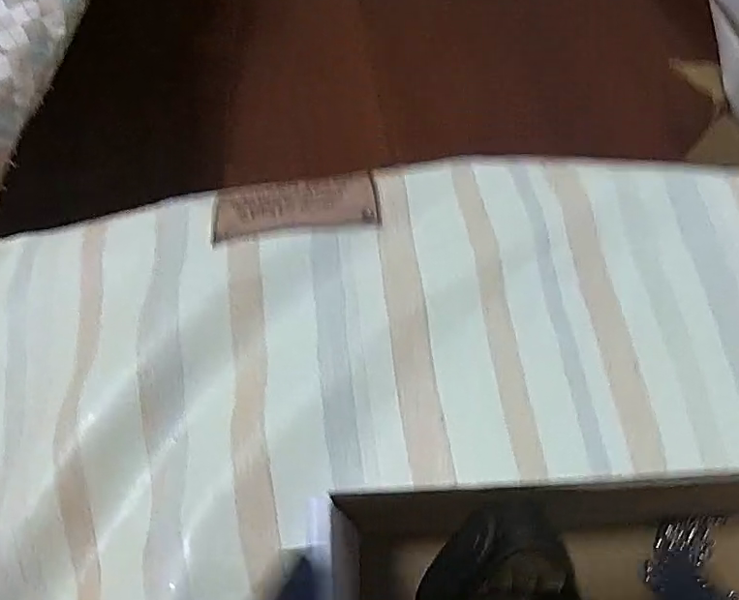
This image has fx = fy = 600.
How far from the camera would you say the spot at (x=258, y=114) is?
96.3 centimetres
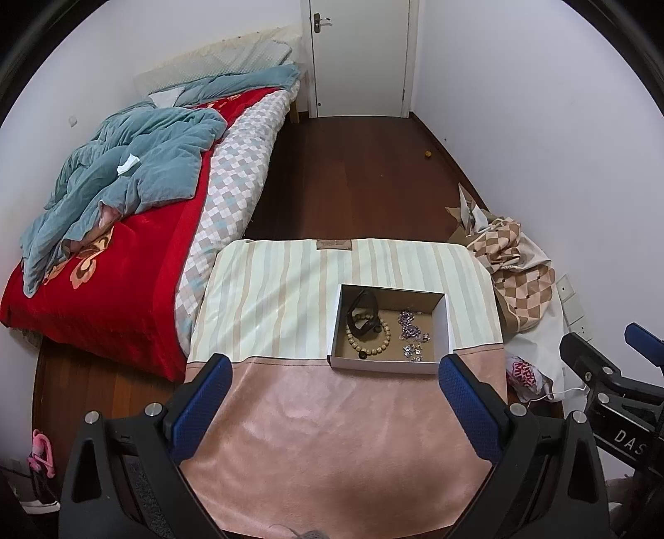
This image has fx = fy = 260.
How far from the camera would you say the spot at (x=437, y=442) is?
32.2 centimetres
